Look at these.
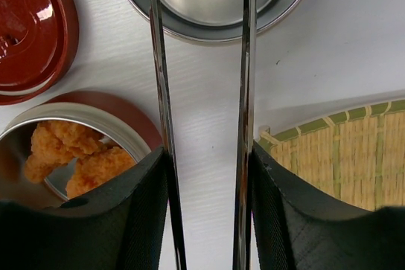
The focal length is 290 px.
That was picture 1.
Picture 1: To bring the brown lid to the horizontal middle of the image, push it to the right.
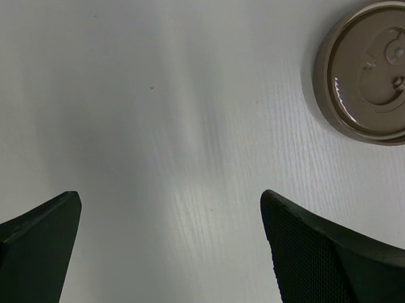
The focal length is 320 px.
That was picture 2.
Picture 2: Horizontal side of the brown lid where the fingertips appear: left
